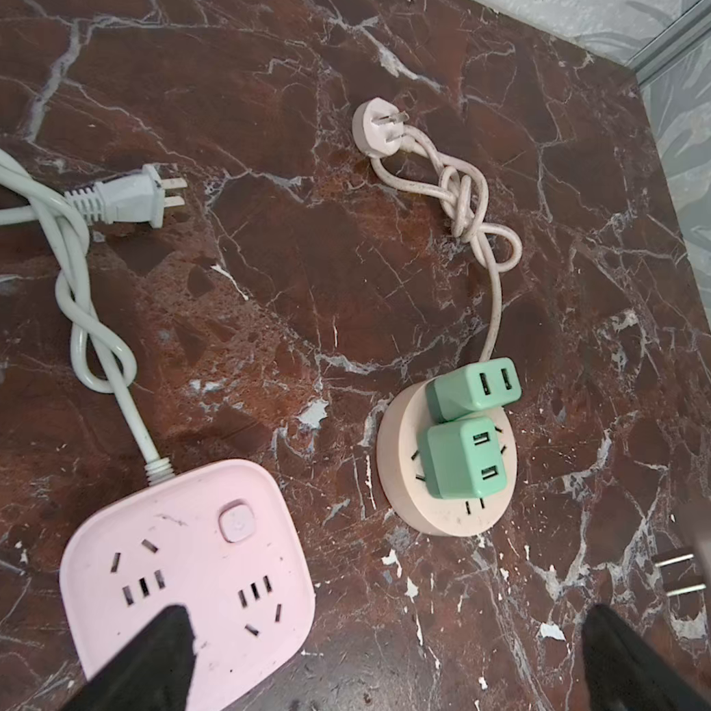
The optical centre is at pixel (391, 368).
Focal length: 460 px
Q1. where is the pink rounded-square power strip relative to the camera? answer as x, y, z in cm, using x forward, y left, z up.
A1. (21.5, 9.1, -7.4)

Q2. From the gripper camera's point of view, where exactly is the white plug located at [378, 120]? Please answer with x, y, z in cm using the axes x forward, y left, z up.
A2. (33.0, 1.0, 16.8)

